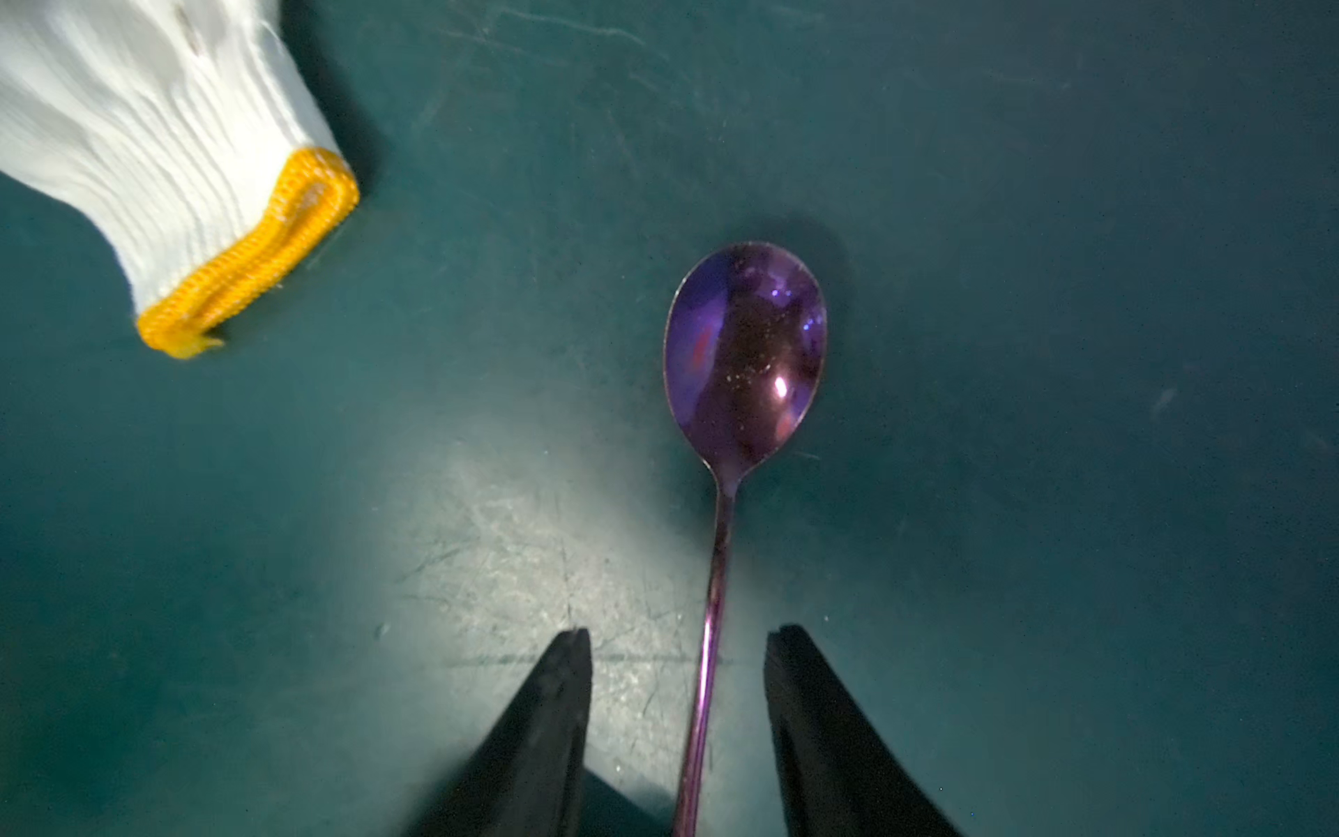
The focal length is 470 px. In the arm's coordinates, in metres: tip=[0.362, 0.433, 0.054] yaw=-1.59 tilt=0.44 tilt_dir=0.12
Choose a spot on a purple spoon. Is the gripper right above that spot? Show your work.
Purple spoon: pixel (746, 329)
Spot straight below the gripper: (677, 597)
Error right in the picture: about 0.017 m
Error up in the picture: about 0.068 m
Picture right, in the arm's axes = (cos(yaw), sin(yaw)) = (cos(-1.59), sin(-1.59)) = (-0.019, -1.000)
Picture up, in the arm's axes = (-sin(yaw), cos(yaw)) = (1.000, -0.019)
Move = error right * picture right + error up * picture up = 0.017 * (-0.019, -1.000) + 0.068 * (1.000, -0.019) = (0.068, -0.018) m
New position = tip + move = (0.362, 0.433) + (0.068, -0.018) = (0.430, 0.415) m
Distance to move = sqrt(0.068^2 + (-0.018)^2) = 0.070 m
Lined up (within 0.02 m)? 0.070 >= 0.02, so no
